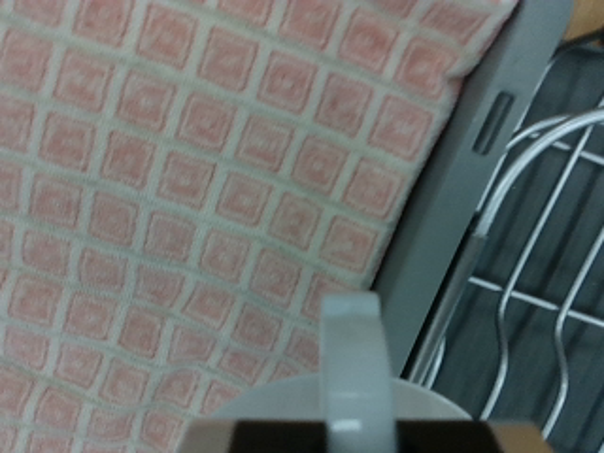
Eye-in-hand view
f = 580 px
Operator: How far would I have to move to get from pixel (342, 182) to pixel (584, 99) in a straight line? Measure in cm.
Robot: It comes to 15.2 centimeters.
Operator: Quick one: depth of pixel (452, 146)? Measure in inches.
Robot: The depth is 7.8 inches.
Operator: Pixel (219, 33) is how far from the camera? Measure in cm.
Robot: Roughly 20.2 centimeters.
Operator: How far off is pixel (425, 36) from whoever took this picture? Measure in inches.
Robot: It's roughly 7.8 inches from the lens.
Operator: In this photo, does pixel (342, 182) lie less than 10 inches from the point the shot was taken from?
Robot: Yes.
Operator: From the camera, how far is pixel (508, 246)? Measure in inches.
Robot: Pixel (508, 246) sits about 11.8 inches away.
